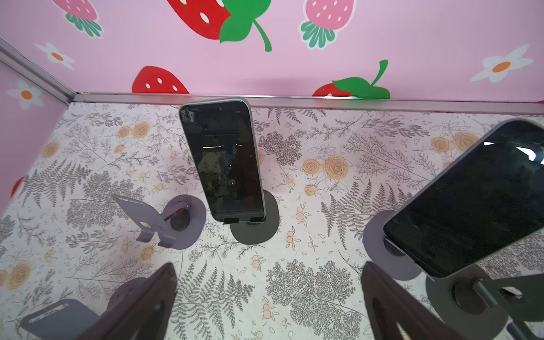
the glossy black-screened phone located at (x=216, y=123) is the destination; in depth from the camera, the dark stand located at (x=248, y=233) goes closer
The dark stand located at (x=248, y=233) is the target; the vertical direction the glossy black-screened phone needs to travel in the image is down.
